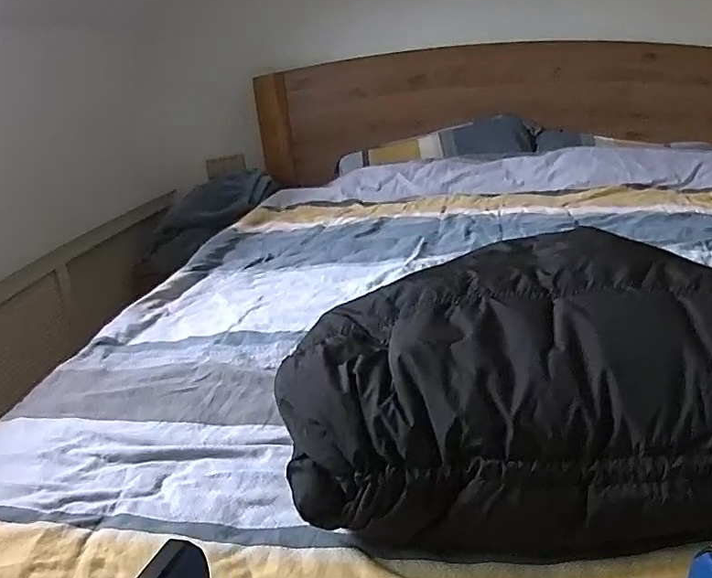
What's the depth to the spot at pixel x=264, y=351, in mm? Maybe 819 millimetres.
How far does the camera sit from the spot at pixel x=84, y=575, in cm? About 43.3 centimetres.
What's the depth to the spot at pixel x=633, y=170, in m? Roughly 1.587 metres.
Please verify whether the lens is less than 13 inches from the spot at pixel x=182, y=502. No.
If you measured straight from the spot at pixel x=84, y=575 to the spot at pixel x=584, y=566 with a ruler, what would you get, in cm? Straight line: 44.3 centimetres.
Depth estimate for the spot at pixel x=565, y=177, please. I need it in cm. About 164.1 centimetres from the camera.
